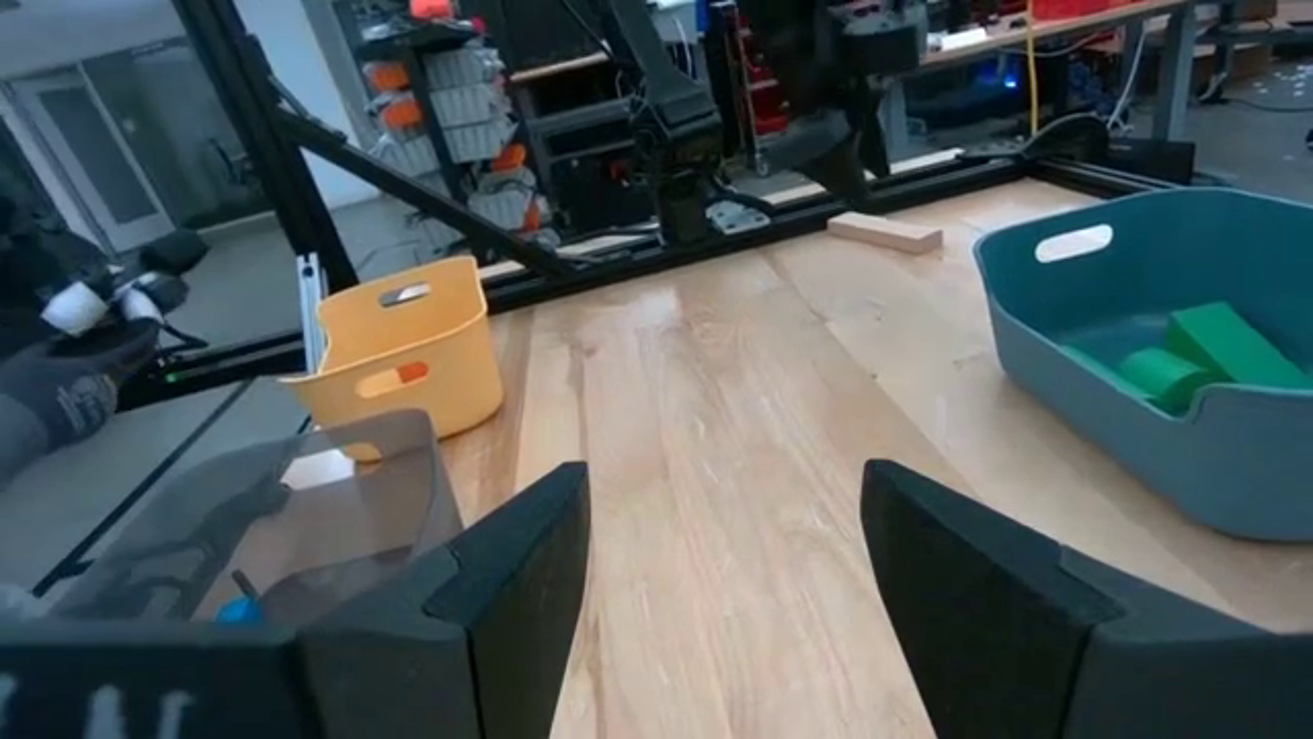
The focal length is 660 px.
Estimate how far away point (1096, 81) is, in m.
3.393
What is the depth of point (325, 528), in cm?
36.5
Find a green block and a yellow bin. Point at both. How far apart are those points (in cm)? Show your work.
Green block: pixel (1215, 339), depth ≈ 33.5 cm
Yellow bin: pixel (407, 356), depth ≈ 42.9 cm
Gap across the image ≈ 44.8 cm
Depth gap = 42.9 − 33.5 = 9.4 cm
Distance = √(gap across the image² + depth gap²) = √(44.8² + 9.4²) = 45.8 cm
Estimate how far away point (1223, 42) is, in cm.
339.0
